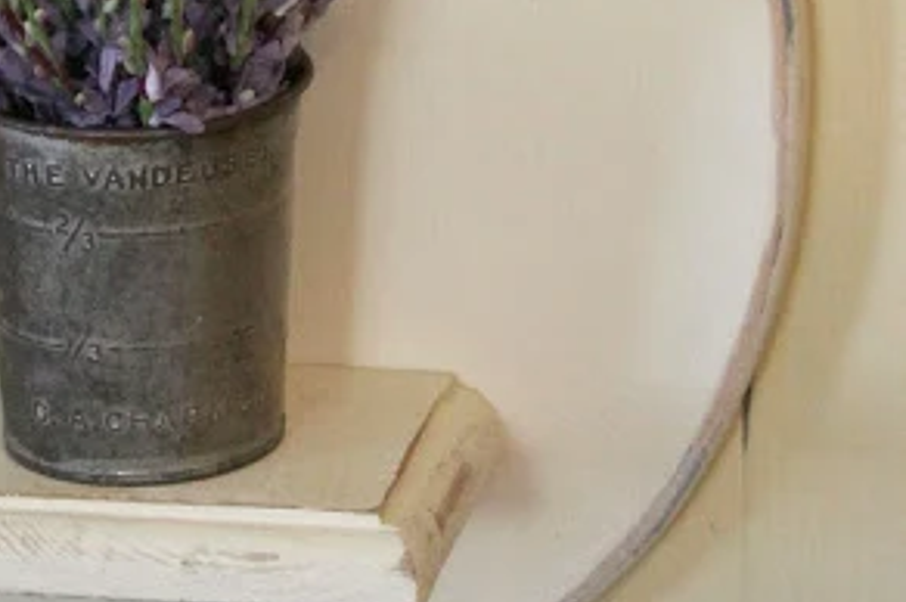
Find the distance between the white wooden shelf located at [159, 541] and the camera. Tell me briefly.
Measured from the camera, the white wooden shelf located at [159, 541] is 93.2 cm away.
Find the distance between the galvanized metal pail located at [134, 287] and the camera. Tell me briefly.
Measured from the camera, the galvanized metal pail located at [134, 287] is 94.0 cm away.
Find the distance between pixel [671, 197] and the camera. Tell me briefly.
Measured from the camera, pixel [671, 197] is 98.4 cm away.
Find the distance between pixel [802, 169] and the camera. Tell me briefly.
Measured from the camera, pixel [802, 169] is 98.4 cm away.
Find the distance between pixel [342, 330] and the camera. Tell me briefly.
Measured from the camera, pixel [342, 330] is 101.2 cm away.
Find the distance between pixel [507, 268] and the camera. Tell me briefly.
Measured from the camera, pixel [507, 268] is 99.8 cm away.
